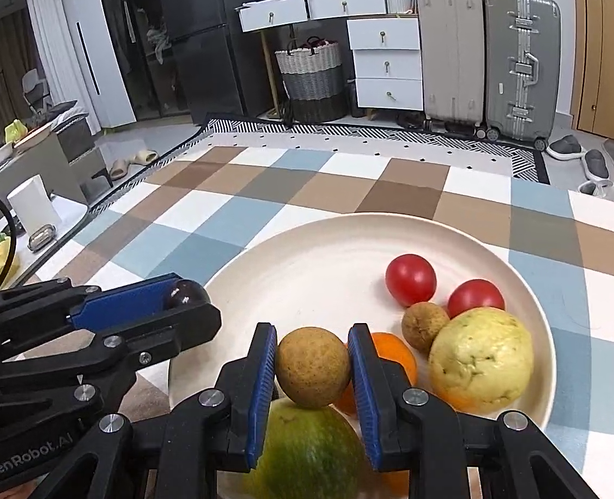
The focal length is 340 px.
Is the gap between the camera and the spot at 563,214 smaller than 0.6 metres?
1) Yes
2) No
1
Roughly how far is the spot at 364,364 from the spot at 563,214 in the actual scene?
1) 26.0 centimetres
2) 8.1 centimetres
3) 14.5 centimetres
1
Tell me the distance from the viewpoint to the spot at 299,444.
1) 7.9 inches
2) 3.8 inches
2
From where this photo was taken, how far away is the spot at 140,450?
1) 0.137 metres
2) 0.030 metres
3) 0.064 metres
3
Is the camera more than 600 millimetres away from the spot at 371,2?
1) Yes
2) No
1
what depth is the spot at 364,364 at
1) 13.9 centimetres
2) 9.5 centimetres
2
